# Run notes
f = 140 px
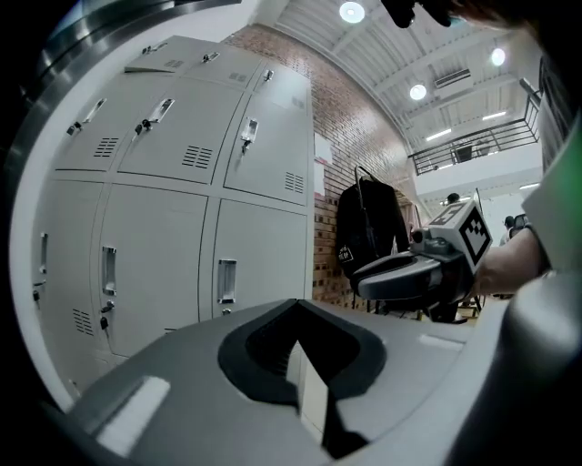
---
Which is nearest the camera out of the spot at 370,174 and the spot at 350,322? the spot at 350,322
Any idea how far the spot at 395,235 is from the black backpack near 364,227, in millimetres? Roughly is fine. 328 millimeters
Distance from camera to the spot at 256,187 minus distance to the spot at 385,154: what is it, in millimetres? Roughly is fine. -1671 millimeters
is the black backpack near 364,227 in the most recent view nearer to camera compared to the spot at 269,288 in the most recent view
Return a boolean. false
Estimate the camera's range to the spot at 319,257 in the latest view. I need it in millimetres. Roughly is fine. 991 millimeters
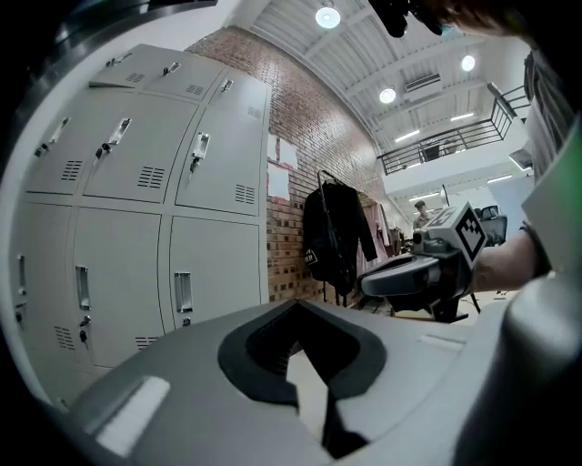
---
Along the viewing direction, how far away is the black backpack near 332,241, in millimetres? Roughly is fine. 846 millimeters
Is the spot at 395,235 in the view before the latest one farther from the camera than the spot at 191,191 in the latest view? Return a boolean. true
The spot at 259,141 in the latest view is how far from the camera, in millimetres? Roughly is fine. 521 millimeters
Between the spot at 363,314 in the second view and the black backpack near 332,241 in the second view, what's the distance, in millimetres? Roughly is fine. 804 millimeters
